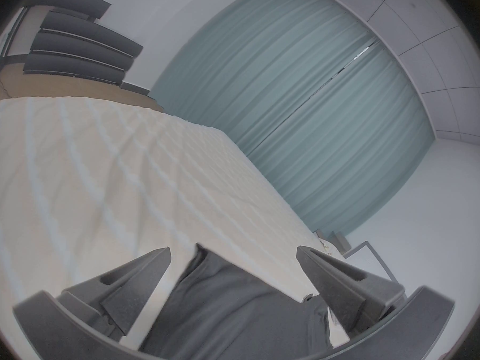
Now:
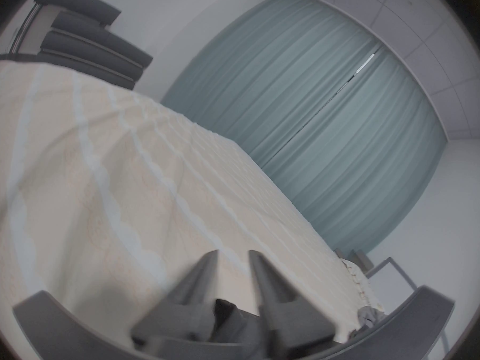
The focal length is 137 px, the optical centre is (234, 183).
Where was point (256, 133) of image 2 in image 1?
[244, 120]
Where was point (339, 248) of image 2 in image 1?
[320, 230]
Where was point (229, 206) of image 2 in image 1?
[210, 194]
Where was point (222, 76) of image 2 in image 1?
[213, 63]
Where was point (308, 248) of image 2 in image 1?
[277, 225]
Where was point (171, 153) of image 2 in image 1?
[171, 161]
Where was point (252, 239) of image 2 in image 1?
[224, 215]
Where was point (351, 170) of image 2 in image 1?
[332, 158]
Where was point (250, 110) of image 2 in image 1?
[239, 98]
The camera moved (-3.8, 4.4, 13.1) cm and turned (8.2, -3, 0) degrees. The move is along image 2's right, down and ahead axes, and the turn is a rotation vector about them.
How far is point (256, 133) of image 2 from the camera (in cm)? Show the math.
In image 1: (244, 120)
Lens distortion: small
Without the rotation = (244, 120) rotated by (-8.2, 3, 0) degrees = (251, 142)
Shift in y = 142 − 133 = 9 px, too small to triangulate
Estimated depth ≈ 132.7 cm
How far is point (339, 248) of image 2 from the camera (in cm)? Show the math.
In image 1: (320, 230)
Lens distortion: too large to triangulate
Estimated depth ≈ 126.4 cm
